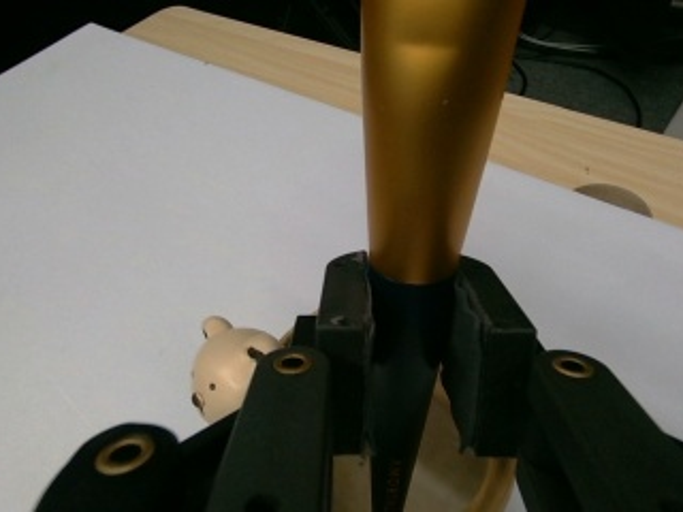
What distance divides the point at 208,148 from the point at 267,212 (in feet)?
0.292

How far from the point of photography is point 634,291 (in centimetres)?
21.1

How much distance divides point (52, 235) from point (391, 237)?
12.22 inches

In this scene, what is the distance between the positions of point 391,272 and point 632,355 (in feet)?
0.544

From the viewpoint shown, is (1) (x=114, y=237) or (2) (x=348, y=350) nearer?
(2) (x=348, y=350)

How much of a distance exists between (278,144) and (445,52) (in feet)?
0.916

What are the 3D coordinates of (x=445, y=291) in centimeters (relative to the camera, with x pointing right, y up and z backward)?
(1.9, -0.7, -8.5)

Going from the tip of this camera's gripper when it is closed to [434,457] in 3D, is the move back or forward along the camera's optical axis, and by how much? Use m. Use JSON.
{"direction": "forward", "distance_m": 0.058}

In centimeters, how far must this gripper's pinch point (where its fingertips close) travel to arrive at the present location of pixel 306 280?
14.1

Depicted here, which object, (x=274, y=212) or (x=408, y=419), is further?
(x=274, y=212)

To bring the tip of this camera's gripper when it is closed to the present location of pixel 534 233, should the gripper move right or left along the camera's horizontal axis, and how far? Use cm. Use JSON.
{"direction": "right", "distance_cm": 8.9}

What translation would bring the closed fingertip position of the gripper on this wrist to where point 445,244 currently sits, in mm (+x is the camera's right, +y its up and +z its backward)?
(5, 8, 34)

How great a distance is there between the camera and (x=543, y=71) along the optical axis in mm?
1468

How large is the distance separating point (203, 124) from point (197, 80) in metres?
0.069

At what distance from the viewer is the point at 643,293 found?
210 millimetres

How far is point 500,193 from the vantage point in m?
0.262

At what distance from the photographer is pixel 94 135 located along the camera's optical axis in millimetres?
378

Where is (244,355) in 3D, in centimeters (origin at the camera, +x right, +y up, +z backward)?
(-2.2, -2.3, -10.8)

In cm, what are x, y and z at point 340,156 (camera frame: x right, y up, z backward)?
(0.0, 6.5, -30.5)

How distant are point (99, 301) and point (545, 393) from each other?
0.268 meters

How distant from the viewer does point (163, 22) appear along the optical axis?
1.771ft

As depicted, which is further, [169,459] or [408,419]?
[408,419]

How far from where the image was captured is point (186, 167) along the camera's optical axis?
0.330m

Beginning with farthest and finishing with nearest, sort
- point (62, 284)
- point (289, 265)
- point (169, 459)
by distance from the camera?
point (62, 284)
point (289, 265)
point (169, 459)

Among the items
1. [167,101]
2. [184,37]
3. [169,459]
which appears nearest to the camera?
[169,459]

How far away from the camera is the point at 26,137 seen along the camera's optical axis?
398 millimetres

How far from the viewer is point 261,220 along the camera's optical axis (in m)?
0.283
